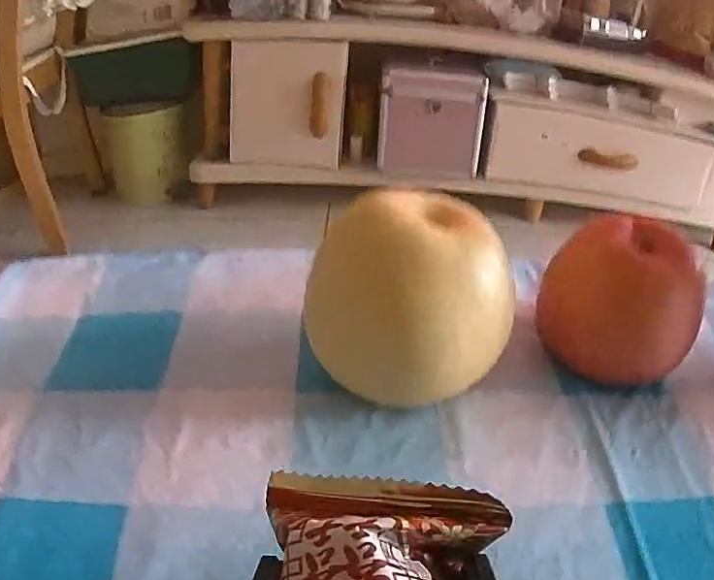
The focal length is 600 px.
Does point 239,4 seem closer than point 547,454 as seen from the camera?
No

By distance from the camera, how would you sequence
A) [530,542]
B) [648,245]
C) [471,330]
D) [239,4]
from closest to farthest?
[530,542]
[471,330]
[648,245]
[239,4]

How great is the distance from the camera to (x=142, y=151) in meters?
1.298

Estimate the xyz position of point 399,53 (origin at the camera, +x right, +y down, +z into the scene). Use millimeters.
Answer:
(82, -505, 1194)

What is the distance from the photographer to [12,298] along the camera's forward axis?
281 millimetres

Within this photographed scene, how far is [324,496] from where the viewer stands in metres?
0.110

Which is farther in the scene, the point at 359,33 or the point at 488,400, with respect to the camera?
the point at 359,33

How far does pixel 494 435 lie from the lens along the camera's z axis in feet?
0.700

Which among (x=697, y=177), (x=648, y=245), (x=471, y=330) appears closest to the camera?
(x=471, y=330)

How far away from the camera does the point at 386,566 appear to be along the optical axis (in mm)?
94

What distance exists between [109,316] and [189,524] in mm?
130

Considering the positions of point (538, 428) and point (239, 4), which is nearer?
point (538, 428)

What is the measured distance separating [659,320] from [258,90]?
1.112 metres

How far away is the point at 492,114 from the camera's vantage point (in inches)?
47.02

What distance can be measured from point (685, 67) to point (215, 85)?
1.068 meters

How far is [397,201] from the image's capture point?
8.11 inches

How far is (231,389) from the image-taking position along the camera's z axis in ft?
0.753

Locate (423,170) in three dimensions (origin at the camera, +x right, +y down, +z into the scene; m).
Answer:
(0.137, -0.258, 1.249)

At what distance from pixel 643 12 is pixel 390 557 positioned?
1564 millimetres

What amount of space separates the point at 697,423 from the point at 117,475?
0.235 meters

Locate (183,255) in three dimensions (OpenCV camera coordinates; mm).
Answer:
(-94, -21, 317)

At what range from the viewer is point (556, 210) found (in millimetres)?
1373

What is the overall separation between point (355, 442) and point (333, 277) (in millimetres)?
59
